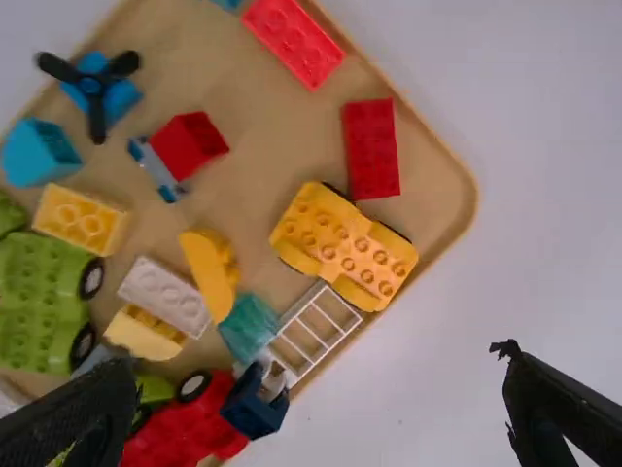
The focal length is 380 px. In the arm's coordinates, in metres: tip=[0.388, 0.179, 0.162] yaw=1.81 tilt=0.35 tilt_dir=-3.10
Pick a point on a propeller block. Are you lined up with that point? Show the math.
Propeller block: at (101, 87)
Where the gripper would land: (303, 263)
Offset right in the image ≈ -0.121 m
Offset up in the image ≈ 0.111 m
Image right, in the arm's axes = (cos(yaw), sin(yaw)) = (cos(1.81), sin(1.81)) = (-0.237, 0.972)
Image up, in the arm's axes = (-sin(yaw), cos(yaw)) = (-0.972, -0.237)
Move = offset right × image right + offset up × image up = -0.121 × (-0.237, 0.972) + 0.111 × (-0.972, -0.237) = (-0.079, -0.144) m
New position = tip + move = (0.388, 0.179) + (-0.079, -0.144) = (0.309, 0.035) m
Length of the move = √((-0.079)² + (-0.144)²) = 0.164 m
Lined up (within 0.02 m)? 0.164 ≥ 0.02, so no
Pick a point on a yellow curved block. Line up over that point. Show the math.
Yellow curved block: at (210, 272)
Where the gripper would land: (303, 263)
Offset right in the image ≈ -0.061 m
Offset up in the image ≈ -0.005 m
Image right, in the arm's axes = (cos(yaw), sin(yaw)) = (cos(1.81), sin(1.81)) = (-0.237, 0.972)
Image up, in the arm's axes = (-sin(yaw), cos(yaw)) = (-0.972, -0.237)
Move = offset right × image right + offset up × image up = -0.061 × (-0.237, 0.972) + (-0.005) × (-0.972, -0.237) = (0.019, -0.058) m
New position = tip + move = (0.388, 0.179) + (0.019, -0.058) = (0.407, 0.121) m
Length of the move = √(0.019² + (-0.058)²) = 0.061 m
Lined up before moving (within 0.02 m)? 0.061 ≥ 0.02, so no
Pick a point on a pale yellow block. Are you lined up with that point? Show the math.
Pale yellow block: at (147, 332)
Where the gripper would land: (303, 263)
Offset right in the image ≈ -0.103 m
Offset up in the image ≈ -0.044 m
Image right, in the arm's axes = (cos(yaw), sin(yaw)) = (cos(1.81), sin(1.81)) = (-0.237, 0.972)
Image up, in the arm's axes = (-sin(yaw), cos(yaw)) = (-0.972, -0.237)
Move = offset right × image right + offset up × image up = -0.103 × (-0.237, 0.972) + (-0.044) × (-0.972, -0.237) = (0.067, -0.090) m
New position = tip + move = (0.388, 0.179) + (0.067, -0.090) = (0.455, 0.089) m
Length of the move = √(0.067² + (-0.090)²) = 0.112 m
Lined up (within 0.02 m)? 0.112 ≥ 0.02, so no
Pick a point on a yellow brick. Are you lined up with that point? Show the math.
Yellow brick: at (81, 219)
Where the gripper would land: (303, 263)
Offset right in the image ≈ -0.142 m
Offset up in the image ≈ 0.030 m
Image right, in the arm's axes = (cos(yaw), sin(yaw)) = (cos(1.81), sin(1.81)) = (-0.237, 0.972)
Image up, in the arm's axes = (-sin(yaw), cos(yaw)) = (-0.972, -0.237)
Move = offset right × image right + offset up × image up = -0.142 × (-0.237, 0.972) + 0.030 × (-0.972, -0.237) = (0.004, -0.145) m
New position = tip + move = (0.388, 0.179) + (0.004, -0.145) = (0.392, 0.034) m
Length of the move = √(0.004² + (-0.145)²) = 0.145 m
Lined up (within 0.02 m)? 0.145 ≥ 0.02, so no
